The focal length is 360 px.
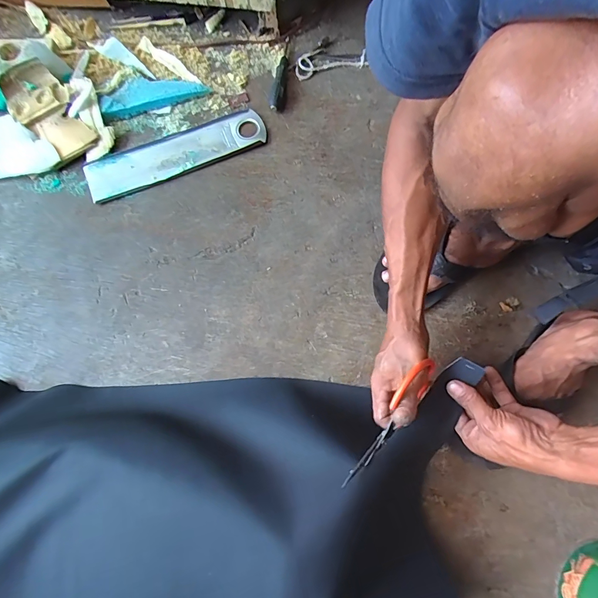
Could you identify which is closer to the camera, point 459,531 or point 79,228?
point 459,531

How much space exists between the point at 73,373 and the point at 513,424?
1.913ft

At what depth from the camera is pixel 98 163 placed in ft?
1.964

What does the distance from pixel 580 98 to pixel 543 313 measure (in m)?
0.404

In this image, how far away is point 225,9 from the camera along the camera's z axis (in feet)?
2.076

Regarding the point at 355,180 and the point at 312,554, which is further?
the point at 355,180

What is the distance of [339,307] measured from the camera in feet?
1.830

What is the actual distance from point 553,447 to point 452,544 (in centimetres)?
22.6

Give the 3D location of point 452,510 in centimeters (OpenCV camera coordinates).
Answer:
(21.2, 29.3, 49.8)

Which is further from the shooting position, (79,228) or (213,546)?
(79,228)

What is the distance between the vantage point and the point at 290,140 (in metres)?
0.618

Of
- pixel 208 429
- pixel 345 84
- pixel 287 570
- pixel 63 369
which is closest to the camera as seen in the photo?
pixel 287 570

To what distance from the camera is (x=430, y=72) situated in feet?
0.841

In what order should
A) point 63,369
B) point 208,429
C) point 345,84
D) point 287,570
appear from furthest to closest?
point 345,84 > point 63,369 > point 208,429 > point 287,570

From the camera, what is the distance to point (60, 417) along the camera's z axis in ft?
1.581

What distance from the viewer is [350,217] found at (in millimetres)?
590

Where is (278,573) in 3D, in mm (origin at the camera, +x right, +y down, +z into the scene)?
(-21, 275, 361)

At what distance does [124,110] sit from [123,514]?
0.600m

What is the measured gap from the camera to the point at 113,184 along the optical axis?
0.589m

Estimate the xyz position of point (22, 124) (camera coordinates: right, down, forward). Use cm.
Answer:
(-44.6, -28.2, 58.1)

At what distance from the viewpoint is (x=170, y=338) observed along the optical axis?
548 mm

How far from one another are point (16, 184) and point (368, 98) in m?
0.612

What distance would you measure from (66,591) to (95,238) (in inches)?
18.16
